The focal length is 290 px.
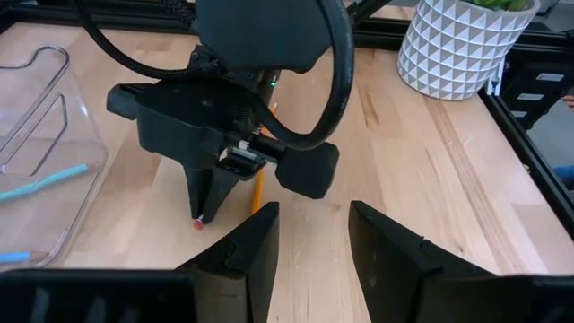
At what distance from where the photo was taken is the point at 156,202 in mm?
274

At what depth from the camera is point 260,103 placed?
179 mm

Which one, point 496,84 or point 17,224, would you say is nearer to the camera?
point 17,224

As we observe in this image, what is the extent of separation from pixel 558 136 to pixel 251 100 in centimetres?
160.4

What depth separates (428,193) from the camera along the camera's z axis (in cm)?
30.6

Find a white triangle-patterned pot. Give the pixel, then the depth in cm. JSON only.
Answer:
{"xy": [462, 45], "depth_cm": 34.5}

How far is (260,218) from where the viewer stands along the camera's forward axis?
0.287ft

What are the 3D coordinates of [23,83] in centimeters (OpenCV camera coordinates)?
(-33.6, -10.2, 36.3)

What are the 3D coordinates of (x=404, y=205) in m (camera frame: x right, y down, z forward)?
(0.117, 0.042, 0.294)

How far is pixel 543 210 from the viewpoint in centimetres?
30.5

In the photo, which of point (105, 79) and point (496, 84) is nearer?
point (105, 79)

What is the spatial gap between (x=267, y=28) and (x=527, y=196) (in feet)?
1.133

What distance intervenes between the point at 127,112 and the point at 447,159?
33.4cm

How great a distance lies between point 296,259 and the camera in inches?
9.84

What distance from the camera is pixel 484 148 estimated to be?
35.7 centimetres

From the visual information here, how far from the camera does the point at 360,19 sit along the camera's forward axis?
1.464 ft

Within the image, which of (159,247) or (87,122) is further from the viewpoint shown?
(87,122)

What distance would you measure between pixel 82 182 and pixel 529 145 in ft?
1.686
